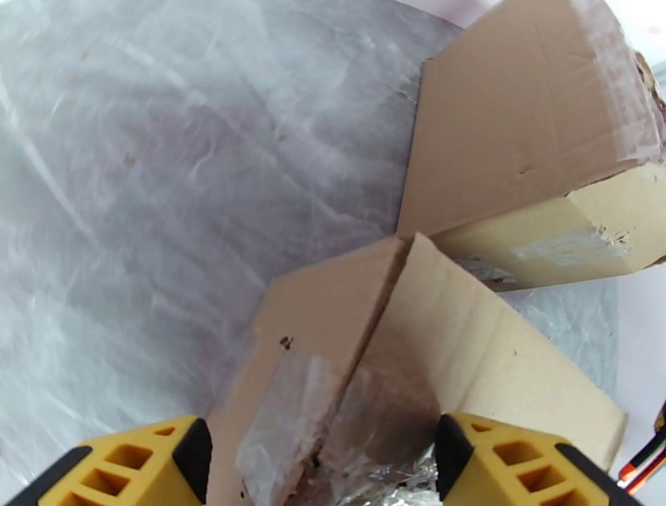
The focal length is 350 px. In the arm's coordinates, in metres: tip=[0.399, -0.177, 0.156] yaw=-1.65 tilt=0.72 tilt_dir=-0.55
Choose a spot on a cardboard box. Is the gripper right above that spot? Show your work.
Cardboard box: pixel (380, 338)
Going straight down, the gripper lands at: (333, 432)
Error right in the picture: about 0.011 m
Error up in the picture: about 0.028 m
Picture right, in the arm's axes = (cos(yaw), sin(yaw)) = (cos(-1.65), sin(-1.65)) = (-0.079, -0.997)
Picture up, in the arm's axes = (-sin(yaw), cos(yaw)) = (0.997, -0.079)
Move = error right * picture right + error up * picture up = 0.011 * (-0.079, -0.997) + 0.028 * (0.997, -0.079) = (0.027, -0.013) m
New position = tip + move = (0.399, -0.177) + (0.027, -0.013) = (0.426, -0.190) m
Distance to move = sqrt(0.027^2 + (-0.013)^2) = 0.030 m
Lined up (within 0.02 m)? 0.030 >= 0.02, so no
